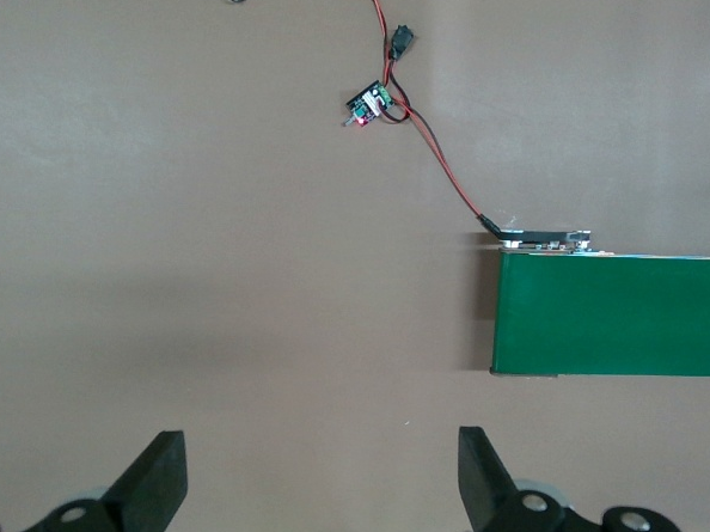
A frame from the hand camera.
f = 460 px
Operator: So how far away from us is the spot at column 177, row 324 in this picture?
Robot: 618 mm
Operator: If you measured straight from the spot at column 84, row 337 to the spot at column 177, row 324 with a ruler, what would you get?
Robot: 127 mm
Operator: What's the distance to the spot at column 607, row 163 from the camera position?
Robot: 600 mm
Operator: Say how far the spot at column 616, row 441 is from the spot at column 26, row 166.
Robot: 881 mm
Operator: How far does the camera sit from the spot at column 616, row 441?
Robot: 661 mm
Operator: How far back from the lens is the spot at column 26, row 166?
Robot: 581 mm
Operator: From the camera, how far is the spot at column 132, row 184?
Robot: 589 mm
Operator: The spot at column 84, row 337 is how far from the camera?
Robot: 617 mm
